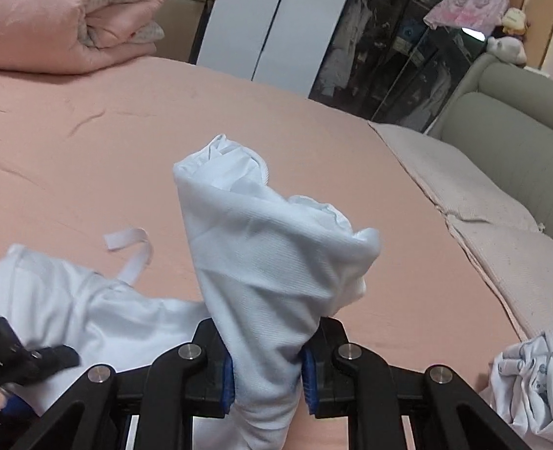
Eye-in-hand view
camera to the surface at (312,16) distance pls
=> 144.8cm.
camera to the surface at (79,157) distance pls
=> 36.3cm.
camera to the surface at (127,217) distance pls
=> 30.9cm.
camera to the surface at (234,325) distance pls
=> 8.8cm.
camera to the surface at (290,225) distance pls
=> 8.3cm.
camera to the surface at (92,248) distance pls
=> 25.8cm.
